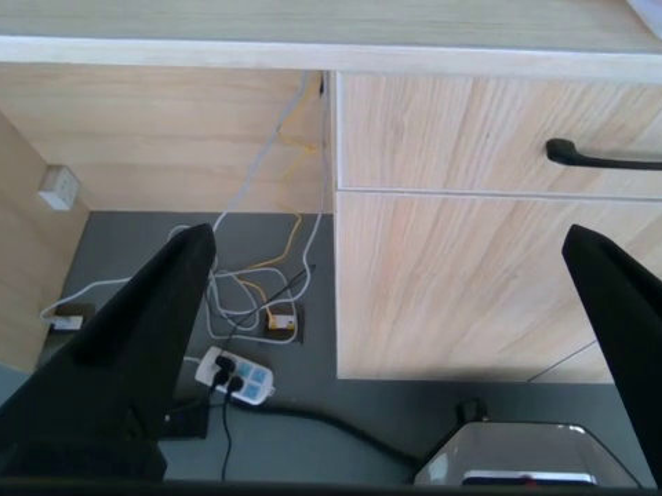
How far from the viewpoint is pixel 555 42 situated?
0.268 meters

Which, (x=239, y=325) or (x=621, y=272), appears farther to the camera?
(x=239, y=325)

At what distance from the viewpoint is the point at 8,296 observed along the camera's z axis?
3.267 ft

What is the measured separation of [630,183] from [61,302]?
3.844 ft

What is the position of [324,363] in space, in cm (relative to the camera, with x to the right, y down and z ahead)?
(-1.4, 26.3, 105.9)

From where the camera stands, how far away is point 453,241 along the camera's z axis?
1.535 ft

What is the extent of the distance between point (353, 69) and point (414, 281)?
32.4 centimetres

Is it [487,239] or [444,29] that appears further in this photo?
[487,239]

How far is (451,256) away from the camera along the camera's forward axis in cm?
49.9

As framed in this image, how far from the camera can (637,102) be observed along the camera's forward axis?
0.300m

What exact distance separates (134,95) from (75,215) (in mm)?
429

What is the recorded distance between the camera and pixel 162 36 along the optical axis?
277 millimetres

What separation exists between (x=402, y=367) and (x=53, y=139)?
0.873 metres

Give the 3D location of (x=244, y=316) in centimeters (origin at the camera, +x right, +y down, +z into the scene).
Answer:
(-20.1, 15.9, 109.7)

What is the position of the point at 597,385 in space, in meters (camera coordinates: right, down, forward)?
(0.619, 0.318, 1.034)

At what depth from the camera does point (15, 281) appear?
101.1 centimetres

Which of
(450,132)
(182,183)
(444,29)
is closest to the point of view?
(444,29)

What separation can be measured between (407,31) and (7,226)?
1005mm

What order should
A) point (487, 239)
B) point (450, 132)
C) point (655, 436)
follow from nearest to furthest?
point (655, 436) < point (450, 132) < point (487, 239)

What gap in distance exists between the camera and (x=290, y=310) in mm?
1098

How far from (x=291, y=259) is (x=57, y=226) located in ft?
1.797

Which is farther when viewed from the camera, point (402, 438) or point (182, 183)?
point (182, 183)

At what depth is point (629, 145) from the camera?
1.101 ft
